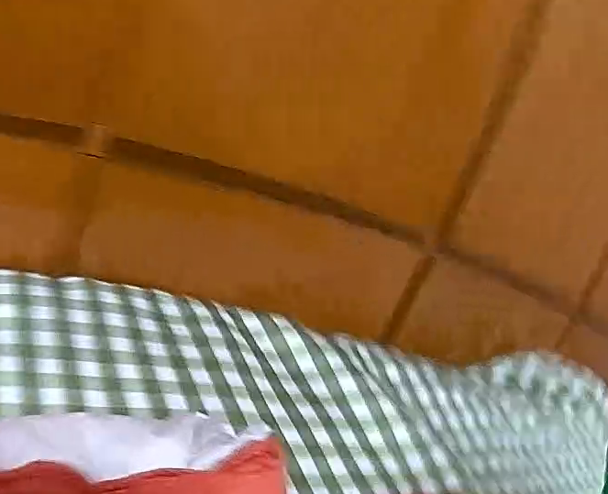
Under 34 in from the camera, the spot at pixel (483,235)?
Yep
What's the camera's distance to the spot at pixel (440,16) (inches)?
20.2
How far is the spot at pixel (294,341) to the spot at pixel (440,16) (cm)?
35.5
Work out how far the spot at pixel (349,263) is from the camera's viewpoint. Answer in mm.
600
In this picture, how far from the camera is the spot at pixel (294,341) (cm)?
54.8
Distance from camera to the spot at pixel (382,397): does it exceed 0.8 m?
Nope
